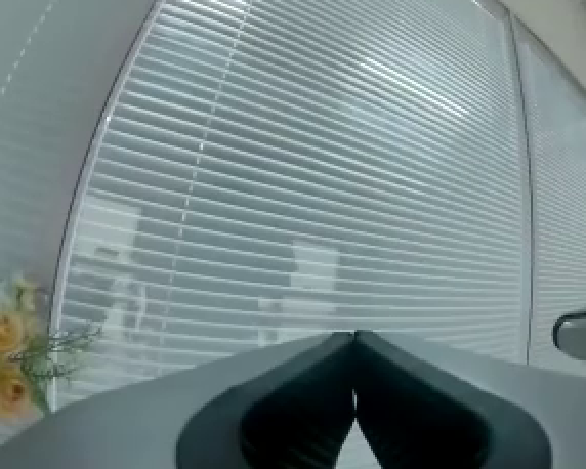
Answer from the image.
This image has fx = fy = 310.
Prompt: Report the point-to-point distance between the surface at (144, 189) and the surface at (224, 343). (Unit: centimetres) Leave out the unit.
Response: 26

Prompt: Please compare the surface at (361, 177) and the surface at (224, 343) and say which is nearer to the camera.
Response: surface at (224, 343)

Prompt: At what distance from the camera does the surface at (156, 201) appear (centimetres)? Leave out the unit.
Response: 46

Prompt: how far is it the surface at (107, 232) to the surface at (156, 201)
(Unit: centimetres) Leave out the unit.
Response: 8

Prompt: Okay, the surface at (164, 320) versus the surface at (398, 140): which one's closer to the camera?
Response: surface at (164, 320)

Prompt: What depth does the camera see the surface at (107, 232) at (centimetres)? Leave out the unit.
Response: 43

